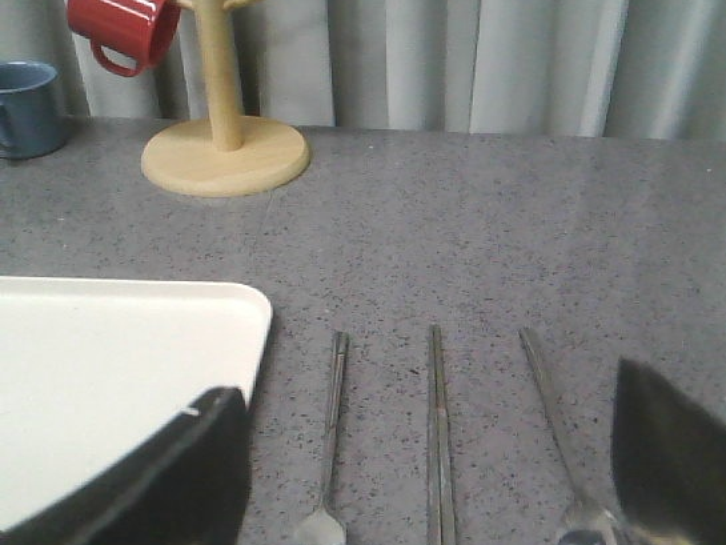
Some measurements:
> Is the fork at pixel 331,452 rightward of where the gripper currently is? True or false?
False.
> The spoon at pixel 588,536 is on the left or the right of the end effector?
Right.
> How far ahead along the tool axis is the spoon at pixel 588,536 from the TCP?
About 15.2 cm.
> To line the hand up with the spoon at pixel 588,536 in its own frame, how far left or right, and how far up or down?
Right: 7.6 cm / down: 16.9 cm.
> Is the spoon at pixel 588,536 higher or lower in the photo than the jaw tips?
Lower.
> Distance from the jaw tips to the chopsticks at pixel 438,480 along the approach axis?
About 17.8 cm.
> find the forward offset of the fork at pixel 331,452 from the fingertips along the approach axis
About 18.9 cm.
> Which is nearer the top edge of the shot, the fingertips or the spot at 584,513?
The fingertips.
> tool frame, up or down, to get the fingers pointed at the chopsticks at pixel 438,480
Down.
